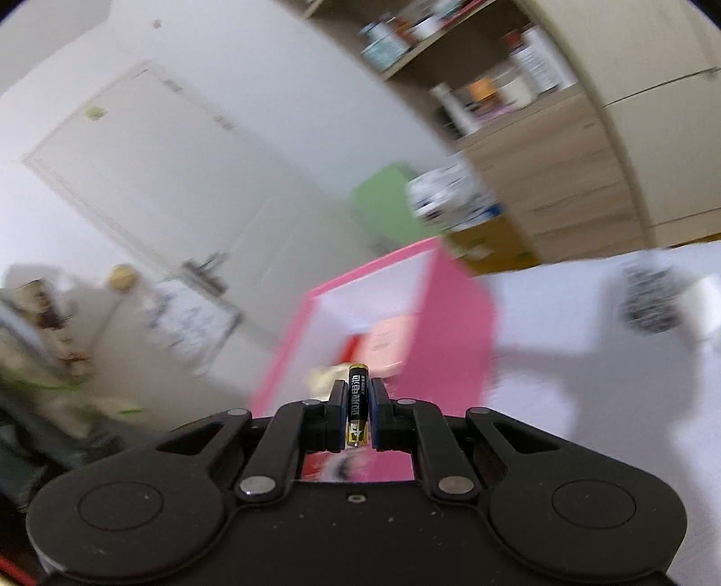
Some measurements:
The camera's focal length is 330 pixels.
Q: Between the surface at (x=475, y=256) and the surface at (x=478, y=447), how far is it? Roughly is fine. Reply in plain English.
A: roughly 146 cm
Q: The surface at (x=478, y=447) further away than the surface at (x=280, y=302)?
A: no
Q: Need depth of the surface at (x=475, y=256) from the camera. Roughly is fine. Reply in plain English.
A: It's 142 cm away.
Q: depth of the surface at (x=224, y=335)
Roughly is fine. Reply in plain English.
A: It's roughly 128 cm from the lens.
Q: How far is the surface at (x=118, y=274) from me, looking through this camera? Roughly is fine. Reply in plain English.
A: Estimated at 104 cm.
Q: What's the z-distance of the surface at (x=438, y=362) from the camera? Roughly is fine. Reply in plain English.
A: It's roughly 24 cm from the lens.
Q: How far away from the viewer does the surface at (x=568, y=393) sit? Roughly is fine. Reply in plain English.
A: Around 21 cm.
